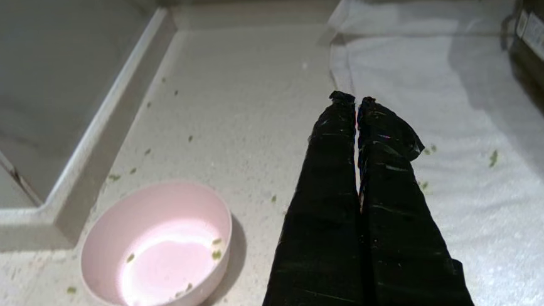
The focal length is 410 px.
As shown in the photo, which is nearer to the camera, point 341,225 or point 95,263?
point 341,225

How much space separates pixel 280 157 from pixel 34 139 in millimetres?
227

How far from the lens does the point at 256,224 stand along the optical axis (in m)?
0.394

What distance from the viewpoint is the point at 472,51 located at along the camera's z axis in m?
0.531

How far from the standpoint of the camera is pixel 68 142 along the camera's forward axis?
0.423 metres

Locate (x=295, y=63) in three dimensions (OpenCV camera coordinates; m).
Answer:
(0.033, -0.125, 0.572)

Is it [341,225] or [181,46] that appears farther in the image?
[181,46]

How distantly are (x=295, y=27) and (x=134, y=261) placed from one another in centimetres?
41.8

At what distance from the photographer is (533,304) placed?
0.300 meters

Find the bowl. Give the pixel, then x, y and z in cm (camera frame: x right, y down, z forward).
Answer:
[157,249], at (-10.3, 8.7, 38.7)

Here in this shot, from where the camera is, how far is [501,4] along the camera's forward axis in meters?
0.582

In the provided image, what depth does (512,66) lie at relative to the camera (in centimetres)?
49.8

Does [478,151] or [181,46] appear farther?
[181,46]

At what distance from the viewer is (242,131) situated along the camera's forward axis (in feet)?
1.603

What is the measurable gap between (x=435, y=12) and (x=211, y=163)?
0.387 m

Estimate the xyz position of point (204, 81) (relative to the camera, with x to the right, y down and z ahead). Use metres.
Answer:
(-0.090, -0.096, 0.568)

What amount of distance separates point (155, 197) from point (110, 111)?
144 mm

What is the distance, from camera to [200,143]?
0.481m
